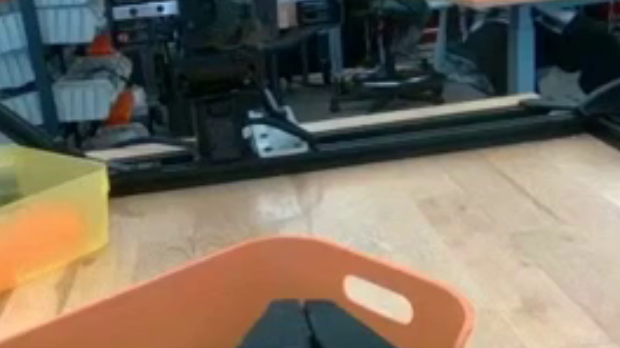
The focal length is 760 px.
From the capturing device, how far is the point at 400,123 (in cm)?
82.5

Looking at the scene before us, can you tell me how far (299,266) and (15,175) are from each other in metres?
0.421

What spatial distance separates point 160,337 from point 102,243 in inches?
9.91

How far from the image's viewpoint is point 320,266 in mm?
402

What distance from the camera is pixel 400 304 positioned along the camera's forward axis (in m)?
0.477

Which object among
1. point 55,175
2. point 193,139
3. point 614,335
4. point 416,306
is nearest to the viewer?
point 416,306

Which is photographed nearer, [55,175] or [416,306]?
[416,306]

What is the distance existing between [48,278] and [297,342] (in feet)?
1.730

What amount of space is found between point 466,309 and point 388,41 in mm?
3813

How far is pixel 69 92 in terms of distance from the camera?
9.363 feet

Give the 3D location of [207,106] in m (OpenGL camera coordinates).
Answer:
(-0.102, 0.065, -0.738)

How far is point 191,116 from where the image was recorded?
0.757 meters

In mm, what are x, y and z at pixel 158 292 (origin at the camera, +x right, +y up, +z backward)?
(-78, -61, -379)

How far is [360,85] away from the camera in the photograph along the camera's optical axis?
402.4 cm

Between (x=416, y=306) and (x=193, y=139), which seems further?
(x=193, y=139)

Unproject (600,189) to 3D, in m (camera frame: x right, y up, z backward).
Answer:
(0.233, -0.013, -0.644)

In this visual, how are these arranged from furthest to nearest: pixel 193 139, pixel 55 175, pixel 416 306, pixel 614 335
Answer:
pixel 193 139 > pixel 55 175 > pixel 614 335 > pixel 416 306

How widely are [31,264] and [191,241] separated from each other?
0.130 m

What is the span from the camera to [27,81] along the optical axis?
2857mm

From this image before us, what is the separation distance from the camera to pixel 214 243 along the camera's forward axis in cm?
61.0

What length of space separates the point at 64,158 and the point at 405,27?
11.516 ft

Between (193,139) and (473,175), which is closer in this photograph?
(473,175)

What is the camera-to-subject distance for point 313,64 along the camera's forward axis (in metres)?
4.408
